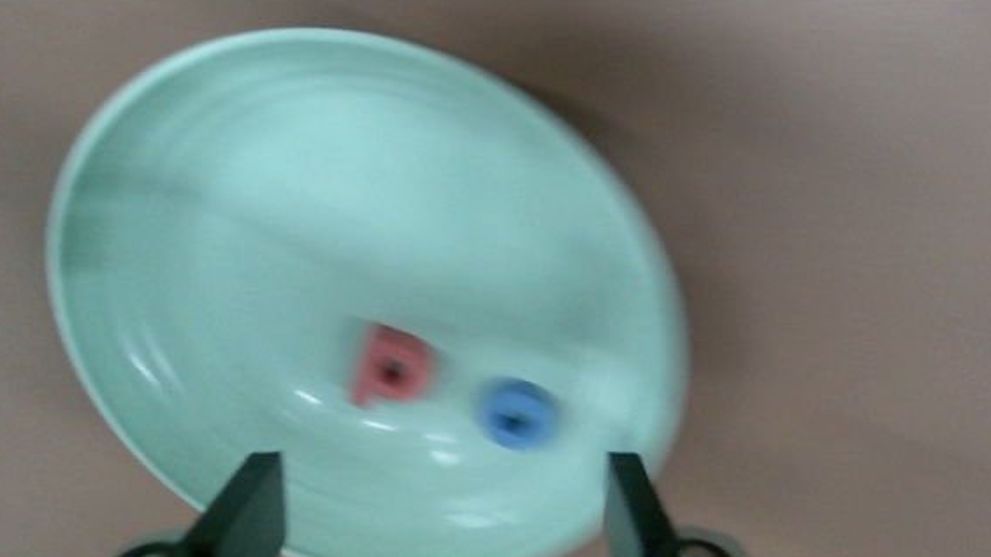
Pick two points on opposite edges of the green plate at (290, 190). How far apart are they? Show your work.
True span ≈ 19.8 cm
Edges: (74, 146), (659, 460)
Span in pixels = √((659 − 74)² + (460 − 146)²) = 664 px
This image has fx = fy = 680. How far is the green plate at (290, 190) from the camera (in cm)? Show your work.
Distance = focal length × true span ÷ span in pixels = 680 × 19.8 ÷ 664 = 20.3 cm
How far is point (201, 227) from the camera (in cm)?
22.2
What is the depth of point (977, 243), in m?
0.19
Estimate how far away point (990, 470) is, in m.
0.22
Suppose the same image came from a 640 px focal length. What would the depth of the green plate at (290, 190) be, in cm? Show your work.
Distance = focal length × true span ÷ span in pixels = 640 × 19.8 ÷ 664 = 19.1 cm
